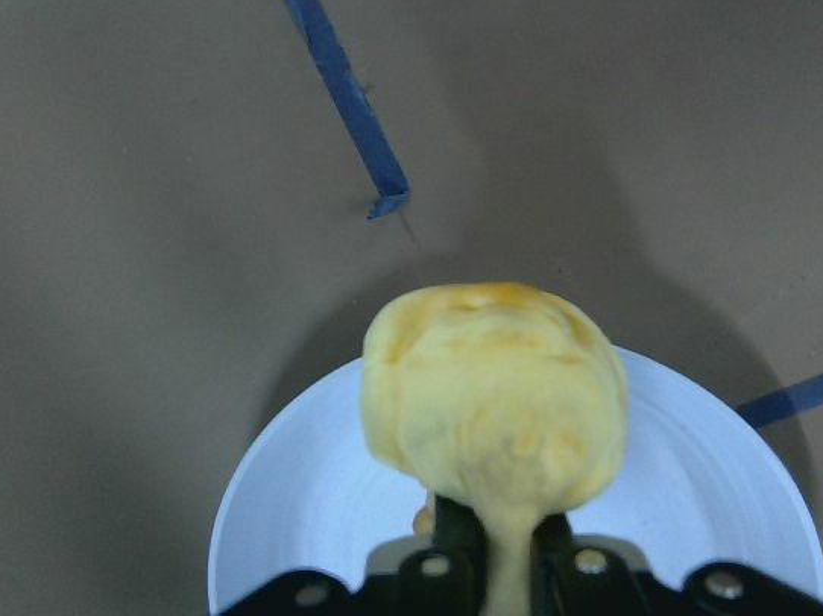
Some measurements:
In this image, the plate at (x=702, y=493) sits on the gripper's right.
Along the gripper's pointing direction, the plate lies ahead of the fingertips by 0.072 meters.
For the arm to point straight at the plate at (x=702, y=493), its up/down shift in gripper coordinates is 0.029 meters down.
